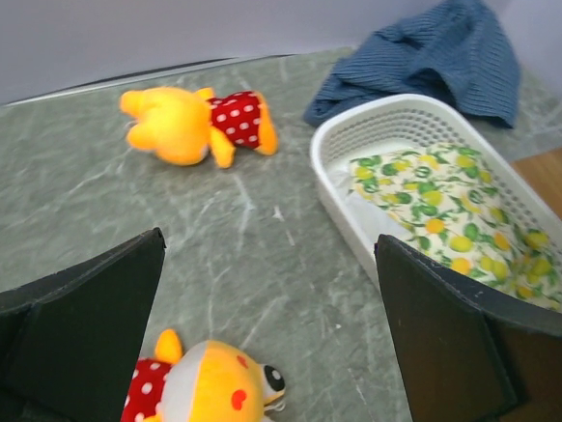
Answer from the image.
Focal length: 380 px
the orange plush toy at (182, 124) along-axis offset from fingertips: 28.4 cm
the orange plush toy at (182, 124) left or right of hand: left
